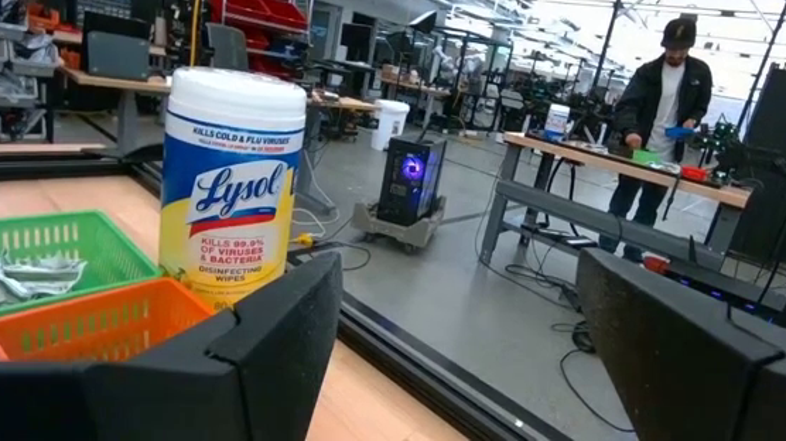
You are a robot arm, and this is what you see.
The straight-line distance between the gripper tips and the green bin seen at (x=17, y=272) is 0.413 metres.
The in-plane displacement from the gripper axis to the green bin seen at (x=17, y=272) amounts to 0.326 metres to the left and 0.133 metres down.
